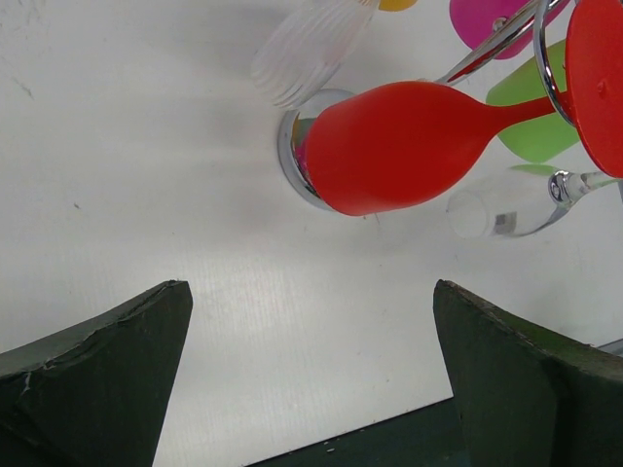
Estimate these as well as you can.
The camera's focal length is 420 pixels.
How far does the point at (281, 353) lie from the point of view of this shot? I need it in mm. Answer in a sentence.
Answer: The depth of the point at (281, 353) is 445mm.
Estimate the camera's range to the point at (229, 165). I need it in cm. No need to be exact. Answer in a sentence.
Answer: Relative to the camera, the point at (229, 165) sits at a depth of 46cm.
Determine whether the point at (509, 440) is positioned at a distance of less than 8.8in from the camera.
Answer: Yes
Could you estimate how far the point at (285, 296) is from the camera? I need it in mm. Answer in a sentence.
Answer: The point at (285, 296) lies at roughly 457mm from the camera.
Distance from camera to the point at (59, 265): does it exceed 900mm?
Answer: No
